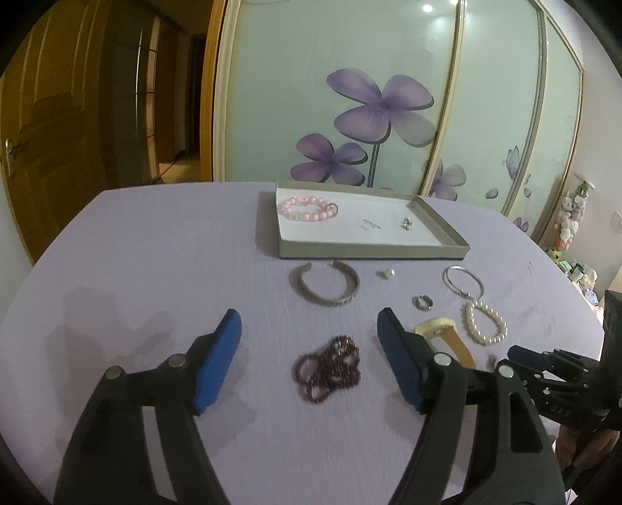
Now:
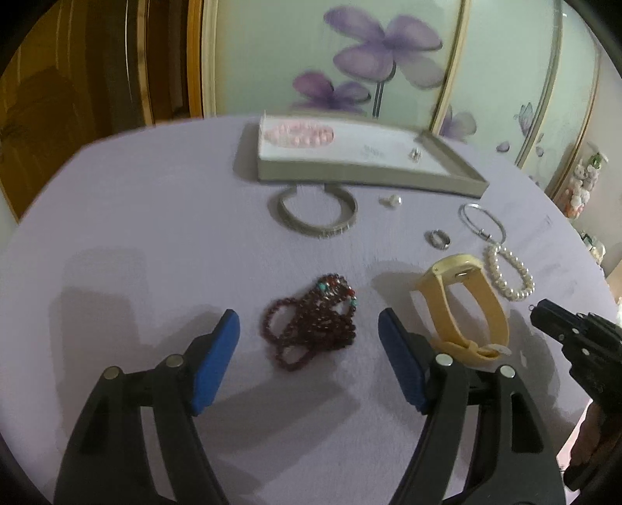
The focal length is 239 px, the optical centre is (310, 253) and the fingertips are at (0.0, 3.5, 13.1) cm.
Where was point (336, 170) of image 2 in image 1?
[342, 249]
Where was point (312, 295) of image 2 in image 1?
[329, 352]
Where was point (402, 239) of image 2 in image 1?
[395, 305]
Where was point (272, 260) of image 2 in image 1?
[297, 325]
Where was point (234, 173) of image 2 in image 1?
[256, 246]
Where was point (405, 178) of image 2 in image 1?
[398, 251]
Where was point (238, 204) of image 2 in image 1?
[265, 277]
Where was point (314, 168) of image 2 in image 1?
[325, 248]
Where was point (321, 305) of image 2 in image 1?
[335, 358]
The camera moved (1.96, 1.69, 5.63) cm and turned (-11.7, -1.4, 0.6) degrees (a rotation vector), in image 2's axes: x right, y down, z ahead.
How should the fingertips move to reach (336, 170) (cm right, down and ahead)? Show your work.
Same point in image 1: (342, 249)
Lens distortion: too large to triangulate
Depth by eye ≈ 21.5 cm
Right of the camera ≈ 2.4 cm
Down from the camera ≈ -7.9 cm
From the fingertips = (right, down, depth) - fingertips = (2.4, -7.9, 21.5) - (0.0, 3.5, 13.1) = (2.4, -11.4, 8.4) cm
Between the fingers? no
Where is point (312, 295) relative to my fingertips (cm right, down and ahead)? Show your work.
Same point in image 1: (329, 352)
Lens distortion: too large to triangulate
Depth by eye ≈ 13.9 cm
Right of the camera = (x - centre x) · depth / focal length = (312 - 310) · 13.9 / 239 = 0.1 cm
Down from the camera = (y - centre y) · depth / focal length = (295 - 253) · 13.9 / 239 = 2.4 cm
From the fingertips = (right, down, depth) - fingertips = (0.1, 2.4, 13.9) - (0.0, 3.5, 13.1) = (0.1, -1.1, 0.8) cm
Between the fingers? maybe
